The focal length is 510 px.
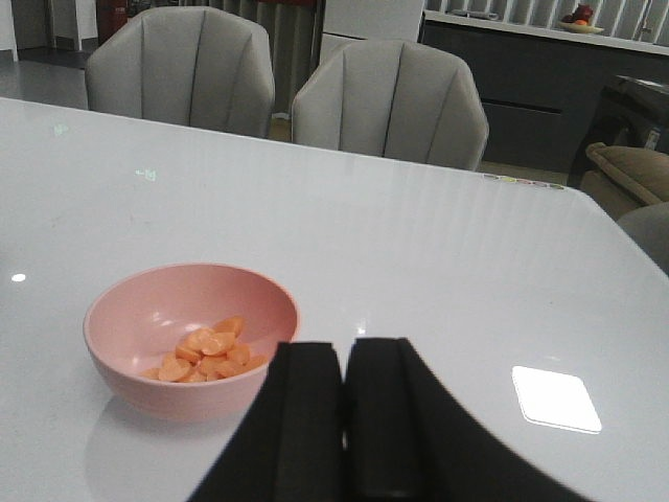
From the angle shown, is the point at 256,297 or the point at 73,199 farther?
the point at 73,199

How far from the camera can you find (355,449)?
0.284 feet

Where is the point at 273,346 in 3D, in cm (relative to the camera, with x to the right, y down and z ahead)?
(-4.3, 7.9, 37.8)

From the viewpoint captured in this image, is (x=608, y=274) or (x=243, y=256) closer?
(x=243, y=256)

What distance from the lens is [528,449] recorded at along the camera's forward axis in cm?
35.2

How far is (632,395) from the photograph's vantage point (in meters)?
0.417

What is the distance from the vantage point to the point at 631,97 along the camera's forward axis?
5.993ft

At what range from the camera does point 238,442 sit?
0.084 m

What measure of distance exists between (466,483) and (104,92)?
1417 millimetres

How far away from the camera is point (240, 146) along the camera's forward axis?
2.818ft

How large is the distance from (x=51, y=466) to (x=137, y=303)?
0.374 ft

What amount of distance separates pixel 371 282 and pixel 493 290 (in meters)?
0.131

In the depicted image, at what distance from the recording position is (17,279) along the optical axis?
450 mm

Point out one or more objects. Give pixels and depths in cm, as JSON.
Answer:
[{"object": "ham", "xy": [206, 355], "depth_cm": 36.7}, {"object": "pink bowl", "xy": [137, 382], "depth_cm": 27.7}]

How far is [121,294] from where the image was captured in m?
0.359

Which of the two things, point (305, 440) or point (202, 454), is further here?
point (202, 454)

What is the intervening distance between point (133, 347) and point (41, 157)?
472 mm

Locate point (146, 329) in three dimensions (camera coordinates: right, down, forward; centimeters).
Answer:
(-13.3, 6.6, 37.4)
